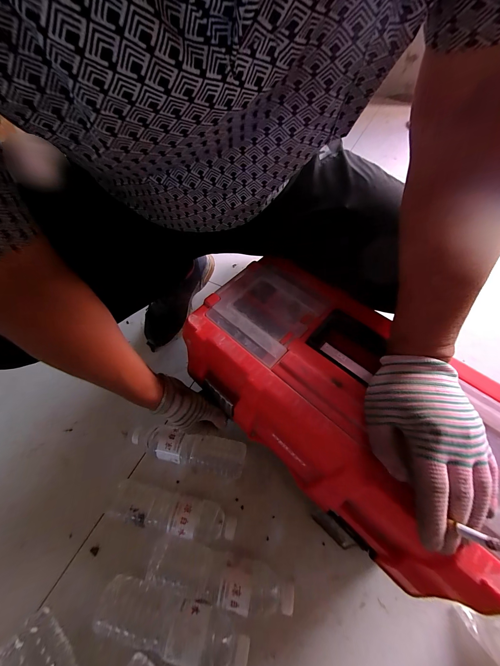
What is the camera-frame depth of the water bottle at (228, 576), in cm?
38.2
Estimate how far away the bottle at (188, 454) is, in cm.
47.2
